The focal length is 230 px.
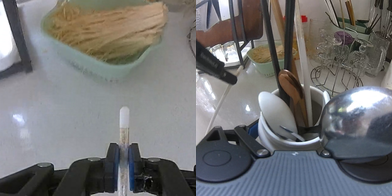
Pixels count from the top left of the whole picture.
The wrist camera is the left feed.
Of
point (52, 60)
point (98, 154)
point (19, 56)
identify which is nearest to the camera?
point (98, 154)

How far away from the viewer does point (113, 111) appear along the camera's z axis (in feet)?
0.905

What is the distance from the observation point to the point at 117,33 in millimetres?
255

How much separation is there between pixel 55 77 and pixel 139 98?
114 mm

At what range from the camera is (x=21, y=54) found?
0.902 feet

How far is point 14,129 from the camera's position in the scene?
0.261 metres

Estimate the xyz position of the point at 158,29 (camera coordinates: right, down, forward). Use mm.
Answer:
(66, -76, 238)

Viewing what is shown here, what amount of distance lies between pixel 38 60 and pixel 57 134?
116 millimetres

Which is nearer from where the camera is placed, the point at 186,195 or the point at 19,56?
the point at 186,195

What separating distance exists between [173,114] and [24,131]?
0.603 feet

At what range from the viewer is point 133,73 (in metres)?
0.306

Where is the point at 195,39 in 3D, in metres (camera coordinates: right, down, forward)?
(0.160, -0.098, 0.345)

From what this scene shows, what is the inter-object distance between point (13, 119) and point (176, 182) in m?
0.232

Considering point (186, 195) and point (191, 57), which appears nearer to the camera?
point (186, 195)

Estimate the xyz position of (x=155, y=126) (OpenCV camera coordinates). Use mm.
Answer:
(69, 35, 266)

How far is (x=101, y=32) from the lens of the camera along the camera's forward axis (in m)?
0.263

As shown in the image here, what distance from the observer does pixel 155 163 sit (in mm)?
101

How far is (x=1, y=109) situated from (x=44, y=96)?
0.195 ft

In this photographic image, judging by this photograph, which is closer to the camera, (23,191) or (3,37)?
(23,191)

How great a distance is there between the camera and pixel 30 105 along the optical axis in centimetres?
27.8

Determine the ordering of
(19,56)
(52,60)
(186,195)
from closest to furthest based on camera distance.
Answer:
(186,195)
(19,56)
(52,60)

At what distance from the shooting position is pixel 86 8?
1.025 ft

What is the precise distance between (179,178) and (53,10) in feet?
0.856
